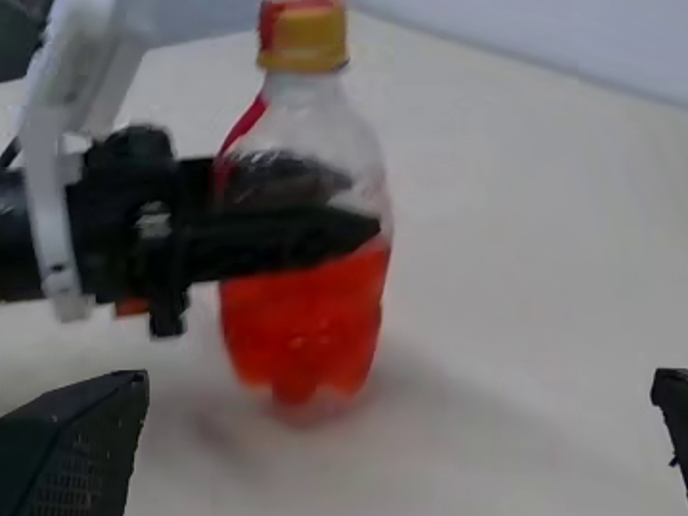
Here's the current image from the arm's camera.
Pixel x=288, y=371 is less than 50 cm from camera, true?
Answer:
Yes
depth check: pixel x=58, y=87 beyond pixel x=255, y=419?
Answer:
No
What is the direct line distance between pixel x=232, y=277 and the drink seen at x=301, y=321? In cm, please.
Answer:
3.7
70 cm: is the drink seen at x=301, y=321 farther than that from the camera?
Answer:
No
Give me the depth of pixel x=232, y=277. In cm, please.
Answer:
27.9
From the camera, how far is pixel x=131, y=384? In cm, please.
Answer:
9.6
